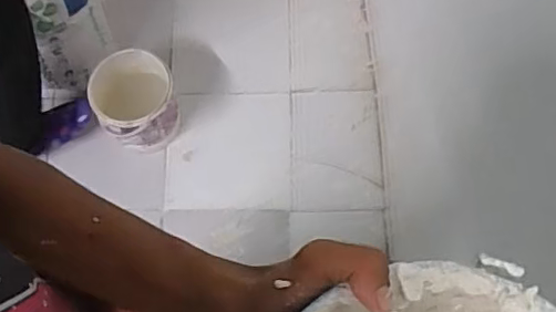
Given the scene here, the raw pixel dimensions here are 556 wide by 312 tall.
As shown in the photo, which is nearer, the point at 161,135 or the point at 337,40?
the point at 161,135

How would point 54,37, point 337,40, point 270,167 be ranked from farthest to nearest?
1. point 337,40
2. point 270,167
3. point 54,37

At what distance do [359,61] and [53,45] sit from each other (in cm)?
72.4

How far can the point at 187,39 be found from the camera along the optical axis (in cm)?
151.1

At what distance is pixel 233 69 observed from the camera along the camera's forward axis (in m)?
1.508

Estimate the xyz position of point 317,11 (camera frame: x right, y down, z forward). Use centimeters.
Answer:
(9.5, -36.1, 158.4)

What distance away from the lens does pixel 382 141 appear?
1.449m

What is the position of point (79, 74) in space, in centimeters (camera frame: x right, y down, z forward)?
(-46.6, -19.3, 141.2)

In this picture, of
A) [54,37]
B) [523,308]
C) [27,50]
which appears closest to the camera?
[523,308]

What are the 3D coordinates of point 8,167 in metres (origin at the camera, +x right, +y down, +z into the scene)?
(-0.171, 0.007, 0.375)

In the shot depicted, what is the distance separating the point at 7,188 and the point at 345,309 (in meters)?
0.221

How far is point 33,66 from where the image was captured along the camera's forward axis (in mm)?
1189

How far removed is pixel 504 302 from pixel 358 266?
0.076 metres

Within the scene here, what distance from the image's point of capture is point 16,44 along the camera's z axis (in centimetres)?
113.5

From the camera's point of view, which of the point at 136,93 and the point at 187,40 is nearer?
the point at 136,93

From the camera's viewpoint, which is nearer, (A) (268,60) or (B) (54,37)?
(B) (54,37)

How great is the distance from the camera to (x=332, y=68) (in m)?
1.540

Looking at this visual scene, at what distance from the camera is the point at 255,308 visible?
1.127 ft

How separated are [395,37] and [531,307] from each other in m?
1.306

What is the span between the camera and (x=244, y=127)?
4.831ft

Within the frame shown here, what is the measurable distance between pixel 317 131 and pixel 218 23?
1.249 ft

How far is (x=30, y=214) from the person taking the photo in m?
0.368

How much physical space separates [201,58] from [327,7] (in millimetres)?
344
